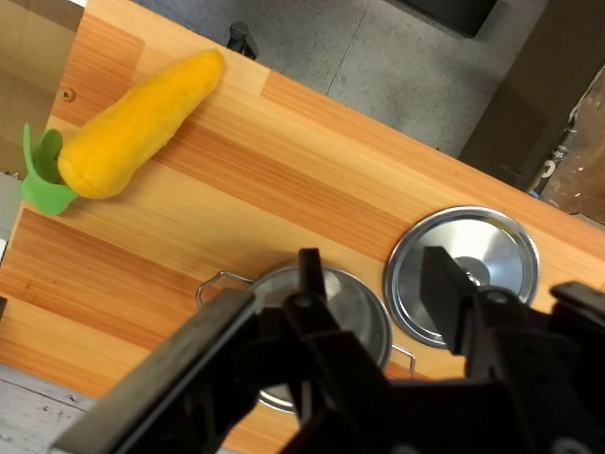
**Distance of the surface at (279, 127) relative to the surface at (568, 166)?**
It comes to 85.3 cm.

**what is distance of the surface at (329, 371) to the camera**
9.6 cm, roughly.

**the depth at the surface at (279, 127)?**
Maybe 27.4 cm.

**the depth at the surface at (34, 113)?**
Maybe 35.6 cm.

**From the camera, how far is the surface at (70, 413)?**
Its depth is about 30.0 cm.

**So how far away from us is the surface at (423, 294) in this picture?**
14.5 cm from the camera.

